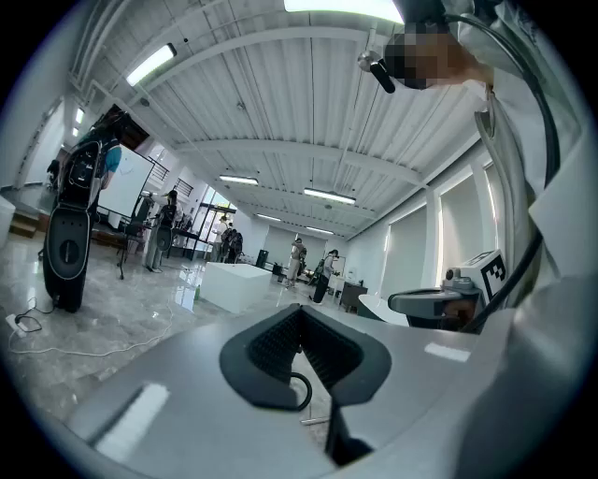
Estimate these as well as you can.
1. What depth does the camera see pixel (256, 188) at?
4.28 metres
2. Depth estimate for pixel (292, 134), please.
2.09 metres
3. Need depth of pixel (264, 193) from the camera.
4.26 metres
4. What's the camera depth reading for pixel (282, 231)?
4.70 metres
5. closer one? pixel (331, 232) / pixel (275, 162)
Pixel (275, 162)
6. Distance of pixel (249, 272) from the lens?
2.40 metres
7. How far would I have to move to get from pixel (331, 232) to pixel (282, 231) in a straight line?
1.63 metres
